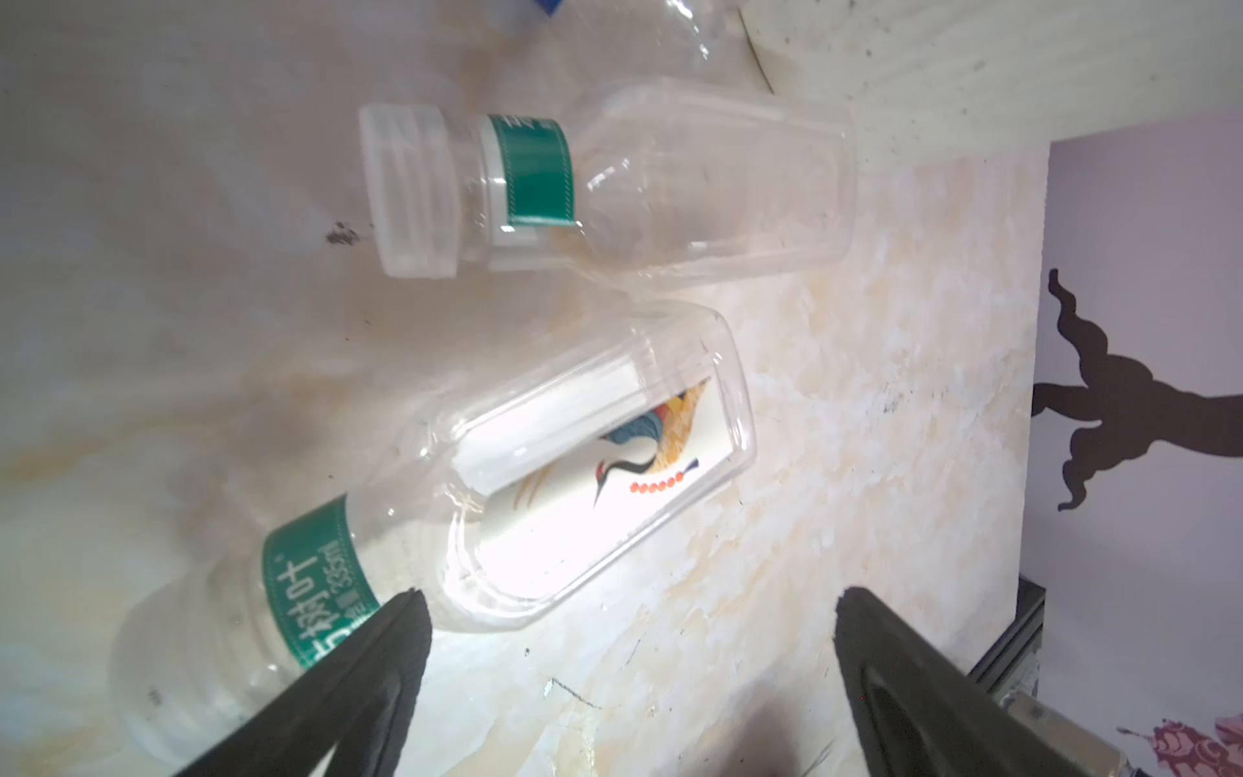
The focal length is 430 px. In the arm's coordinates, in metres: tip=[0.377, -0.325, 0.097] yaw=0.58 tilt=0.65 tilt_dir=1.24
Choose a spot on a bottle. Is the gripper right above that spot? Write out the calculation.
Bottle: pixel (610, 432)
Spot straight below the gripper: (574, 565)
Offset right in the picture ≈ 0.010 m
Offset up in the picture ≈ 0.033 m
Picture right, in the arm's axes = (cos(yaw), sin(yaw)) = (cos(0.58), sin(0.58)) = (0.836, 0.548)
Picture up, in the arm's axes = (-sin(yaw), cos(yaw)) = (-0.548, 0.836)
Move = offset right * picture right + offset up * picture up = 0.010 * (0.836, 0.548) + 0.033 * (-0.548, 0.836) = (-0.010, 0.033) m
Target = tip + move = (0.377, -0.325) + (-0.010, 0.033) = (0.367, -0.292) m
Distance to move = sqrt((-0.010)^2 + 0.033^2) = 0.034 m
Lined up (within 0.02 m)? 0.034 >= 0.02, so no
